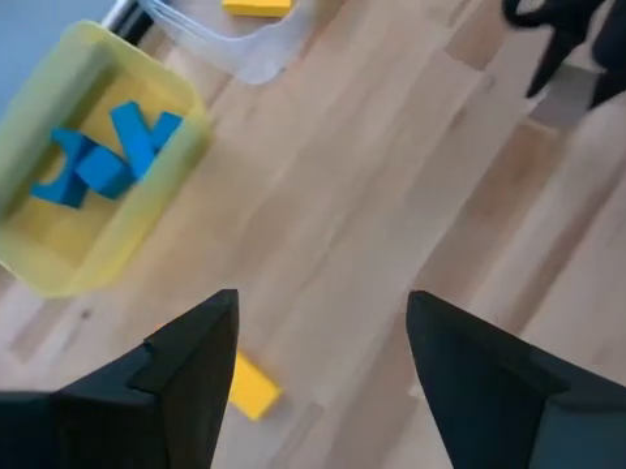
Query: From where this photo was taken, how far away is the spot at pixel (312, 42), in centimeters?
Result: 36.6 cm
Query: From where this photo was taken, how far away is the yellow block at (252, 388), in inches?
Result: 12.3 in
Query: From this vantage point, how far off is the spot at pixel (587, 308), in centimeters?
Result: 32.0 cm
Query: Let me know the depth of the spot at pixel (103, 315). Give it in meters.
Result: 0.341 m
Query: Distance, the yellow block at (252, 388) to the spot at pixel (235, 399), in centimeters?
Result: 1.6 cm
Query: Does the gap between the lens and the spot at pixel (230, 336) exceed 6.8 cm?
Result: yes
